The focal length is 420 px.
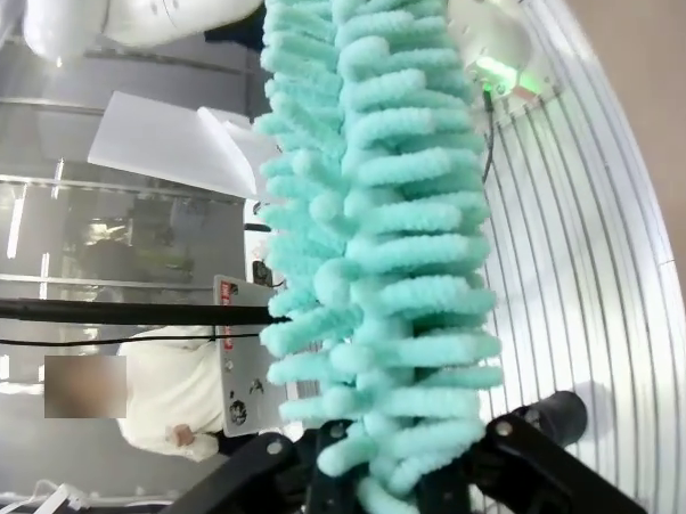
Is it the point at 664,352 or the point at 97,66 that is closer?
the point at 664,352

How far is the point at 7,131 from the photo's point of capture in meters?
1.78

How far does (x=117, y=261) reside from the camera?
6.591 ft

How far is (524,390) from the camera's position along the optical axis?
1.289ft

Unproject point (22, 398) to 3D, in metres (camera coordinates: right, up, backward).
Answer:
(-1.591, -0.695, -1.533)

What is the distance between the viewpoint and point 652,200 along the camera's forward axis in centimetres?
27.1

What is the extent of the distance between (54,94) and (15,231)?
849mm

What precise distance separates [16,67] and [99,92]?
0.67 metres

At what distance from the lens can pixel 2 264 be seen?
1714 millimetres

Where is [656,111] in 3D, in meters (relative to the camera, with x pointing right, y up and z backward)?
(0.262, 0.123, -0.259)

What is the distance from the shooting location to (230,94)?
7.873ft

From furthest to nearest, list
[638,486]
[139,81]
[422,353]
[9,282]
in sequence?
[139,81], [9,282], [638,486], [422,353]

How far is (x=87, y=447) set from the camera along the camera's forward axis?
1637mm

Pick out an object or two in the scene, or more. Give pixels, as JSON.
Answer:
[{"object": "strands", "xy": [373, 243]}]

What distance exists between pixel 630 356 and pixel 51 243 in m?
2.40

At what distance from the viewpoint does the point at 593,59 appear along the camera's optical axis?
0.31m

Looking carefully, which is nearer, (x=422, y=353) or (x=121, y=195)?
(x=422, y=353)

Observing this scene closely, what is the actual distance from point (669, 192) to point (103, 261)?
2314 mm
